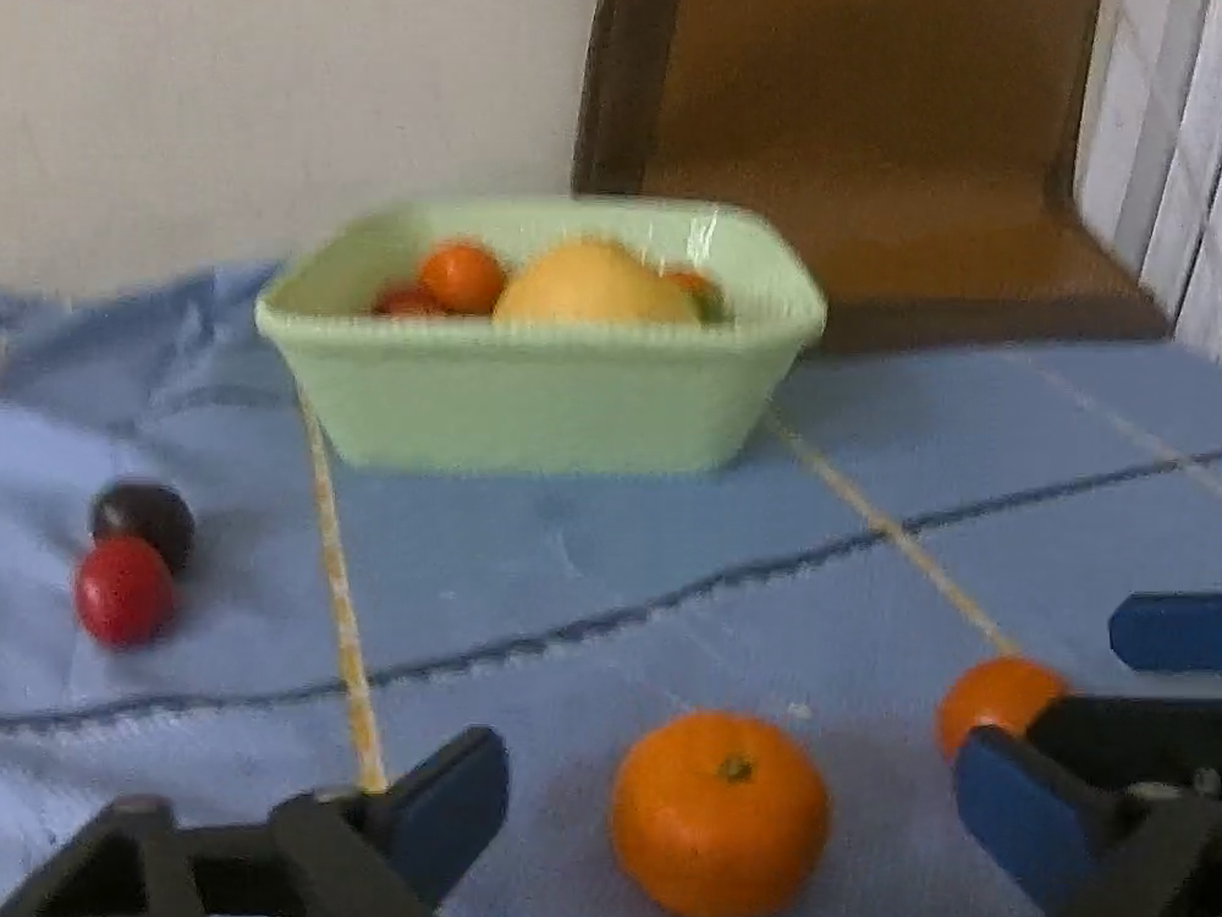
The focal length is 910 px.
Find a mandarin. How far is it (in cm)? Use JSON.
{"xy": [721, 817], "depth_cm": 13.9}
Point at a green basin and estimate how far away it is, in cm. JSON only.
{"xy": [529, 413], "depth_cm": 25.2}
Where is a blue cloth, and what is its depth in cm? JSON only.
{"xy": [603, 572], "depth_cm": 23.2}
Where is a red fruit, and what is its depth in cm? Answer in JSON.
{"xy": [126, 593], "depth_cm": 17.4}
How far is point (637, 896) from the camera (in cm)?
15.2
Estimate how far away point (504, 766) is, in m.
0.134
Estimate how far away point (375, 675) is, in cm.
18.8
